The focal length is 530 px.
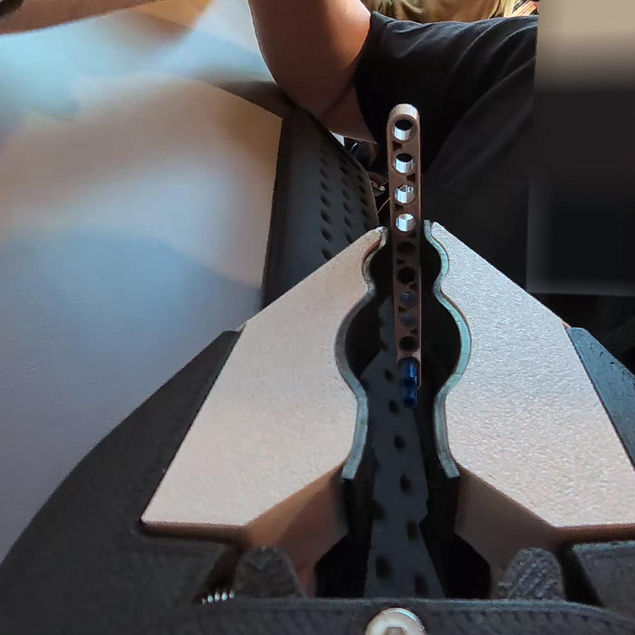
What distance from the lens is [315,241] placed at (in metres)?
0.308

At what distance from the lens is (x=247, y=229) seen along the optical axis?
30.6 cm

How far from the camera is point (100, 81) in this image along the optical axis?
28.0cm

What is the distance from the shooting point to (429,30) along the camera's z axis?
44.2 centimetres

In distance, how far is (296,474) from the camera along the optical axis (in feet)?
0.241

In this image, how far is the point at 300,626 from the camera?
55 mm

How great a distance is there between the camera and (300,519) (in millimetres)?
71

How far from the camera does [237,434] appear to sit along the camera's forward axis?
81mm

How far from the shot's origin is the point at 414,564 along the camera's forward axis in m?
0.209
